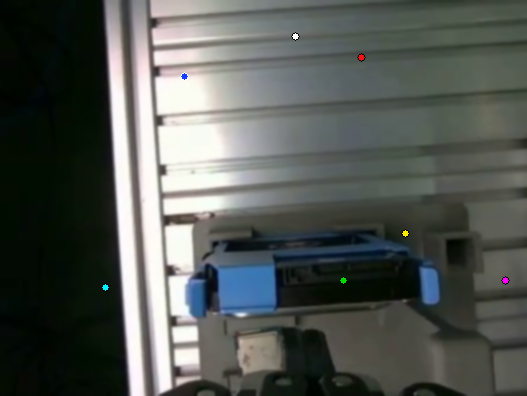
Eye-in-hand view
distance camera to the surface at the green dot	22.2 cm.
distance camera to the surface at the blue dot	37.4 cm.
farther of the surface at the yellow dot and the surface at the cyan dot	The surface at the cyan dot.
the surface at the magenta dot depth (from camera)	37.9 cm.
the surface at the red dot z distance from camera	37.6 cm.
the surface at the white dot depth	37.5 cm.
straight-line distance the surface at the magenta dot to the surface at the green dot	22.5 cm.
